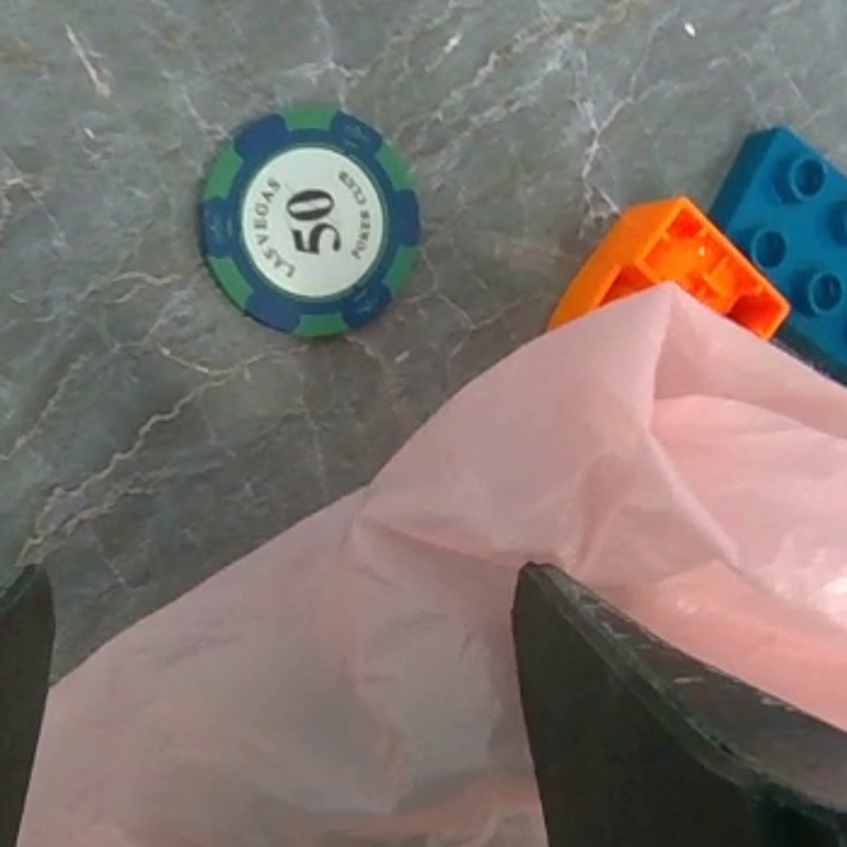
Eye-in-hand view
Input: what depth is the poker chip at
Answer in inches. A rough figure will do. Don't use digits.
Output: seven inches
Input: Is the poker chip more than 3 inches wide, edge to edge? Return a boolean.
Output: false
